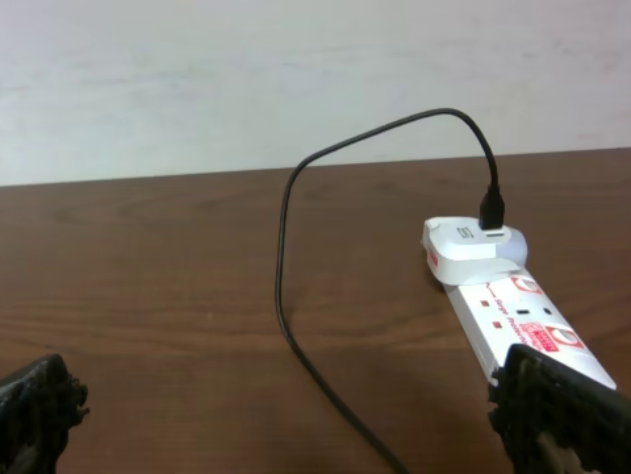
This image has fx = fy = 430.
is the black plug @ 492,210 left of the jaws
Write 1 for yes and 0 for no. 0
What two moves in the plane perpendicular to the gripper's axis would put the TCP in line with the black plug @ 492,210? right by 164 mm and down by 47 mm
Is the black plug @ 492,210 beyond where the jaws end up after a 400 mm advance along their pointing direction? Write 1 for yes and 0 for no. 0
